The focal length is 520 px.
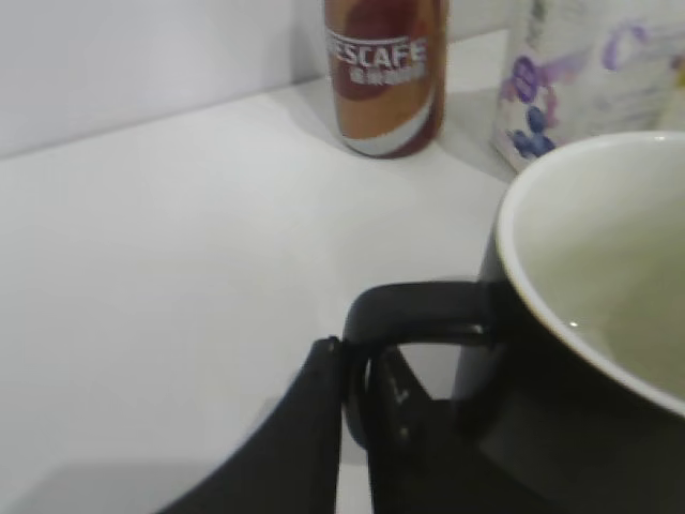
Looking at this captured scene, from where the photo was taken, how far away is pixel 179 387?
7.38 inches

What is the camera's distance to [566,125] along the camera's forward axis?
0.21 meters

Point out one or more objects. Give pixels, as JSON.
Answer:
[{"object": "black cup", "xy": [578, 342]}]

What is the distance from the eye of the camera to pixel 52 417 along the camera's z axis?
0.605ft

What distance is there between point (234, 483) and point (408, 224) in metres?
0.18

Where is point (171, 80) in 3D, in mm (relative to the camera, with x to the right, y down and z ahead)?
(-99, -91, 306)

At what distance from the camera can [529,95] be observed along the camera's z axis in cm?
22.1

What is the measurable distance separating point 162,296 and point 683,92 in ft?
0.89

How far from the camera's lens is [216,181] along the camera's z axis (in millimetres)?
270

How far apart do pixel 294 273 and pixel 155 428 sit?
0.08 metres

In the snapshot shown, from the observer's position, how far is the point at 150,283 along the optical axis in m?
0.22

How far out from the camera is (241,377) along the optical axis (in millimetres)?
187

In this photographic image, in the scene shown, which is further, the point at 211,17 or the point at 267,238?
the point at 211,17

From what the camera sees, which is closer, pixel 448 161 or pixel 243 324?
pixel 243 324

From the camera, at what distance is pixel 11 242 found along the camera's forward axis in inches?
9.93

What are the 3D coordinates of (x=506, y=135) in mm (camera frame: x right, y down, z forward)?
(77, -48, 247)

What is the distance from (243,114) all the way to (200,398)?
0.18 meters

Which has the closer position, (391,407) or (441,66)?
(391,407)
